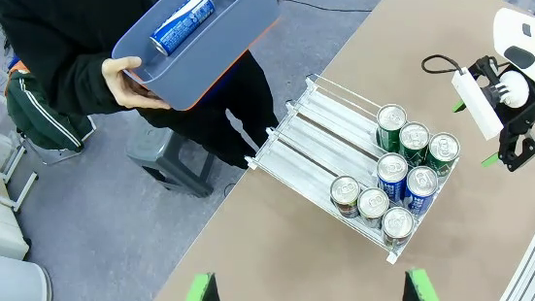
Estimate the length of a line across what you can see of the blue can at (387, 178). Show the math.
True size ≈ 4.4 cm
Edges: (378, 178), (405, 178)
Size in pixels = 405 − 378 = 27 px
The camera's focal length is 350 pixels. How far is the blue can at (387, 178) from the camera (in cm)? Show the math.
Distance = focal length × true size ÷ size in pixels = 350 × 4.4 ÷ 27 = 57.0 cm
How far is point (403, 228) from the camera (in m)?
0.538
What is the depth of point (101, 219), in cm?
186.2
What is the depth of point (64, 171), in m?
2.069
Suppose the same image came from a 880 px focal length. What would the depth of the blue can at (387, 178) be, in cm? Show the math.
Distance = focal length × true size ÷ size in pixels = 880 × 4.4 ÷ 27 = 143.4 cm
